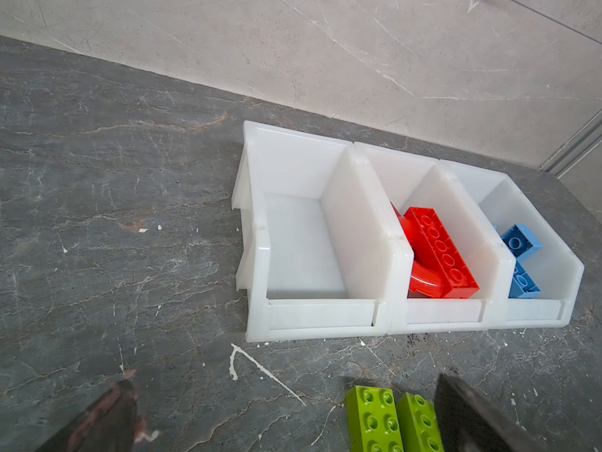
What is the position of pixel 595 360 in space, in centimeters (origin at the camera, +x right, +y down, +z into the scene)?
(34.8, 14.9, 37.7)

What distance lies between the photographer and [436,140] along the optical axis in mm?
654

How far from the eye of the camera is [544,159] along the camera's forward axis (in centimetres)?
75.3

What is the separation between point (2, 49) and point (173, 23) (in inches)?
7.95

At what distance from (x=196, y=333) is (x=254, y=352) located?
46 mm

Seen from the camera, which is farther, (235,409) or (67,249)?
(67,249)

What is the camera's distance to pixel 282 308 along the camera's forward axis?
8.76 inches

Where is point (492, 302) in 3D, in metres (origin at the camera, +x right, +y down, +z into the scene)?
(0.179, 0.067, 0.295)

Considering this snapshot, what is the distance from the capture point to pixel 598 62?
1.947 feet

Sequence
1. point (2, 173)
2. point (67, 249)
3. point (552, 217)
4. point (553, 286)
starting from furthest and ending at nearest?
point (552, 217) → point (553, 286) → point (2, 173) → point (67, 249)

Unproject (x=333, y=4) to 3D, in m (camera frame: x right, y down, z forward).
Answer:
(0.046, -0.296, 0.444)

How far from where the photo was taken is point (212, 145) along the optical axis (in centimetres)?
37.5

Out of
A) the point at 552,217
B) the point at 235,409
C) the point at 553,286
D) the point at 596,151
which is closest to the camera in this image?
the point at 235,409

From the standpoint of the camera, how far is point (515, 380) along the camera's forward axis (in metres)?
0.315

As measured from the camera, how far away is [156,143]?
346mm

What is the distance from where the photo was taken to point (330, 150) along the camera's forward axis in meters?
0.323

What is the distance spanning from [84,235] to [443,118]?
622 mm

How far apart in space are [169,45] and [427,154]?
1.487 ft

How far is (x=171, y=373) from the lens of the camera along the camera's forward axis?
0.212 metres

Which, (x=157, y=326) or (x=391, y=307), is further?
(x=391, y=307)

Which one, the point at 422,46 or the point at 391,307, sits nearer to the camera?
the point at 391,307

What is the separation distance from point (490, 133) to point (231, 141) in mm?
566

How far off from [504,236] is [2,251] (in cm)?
49.8
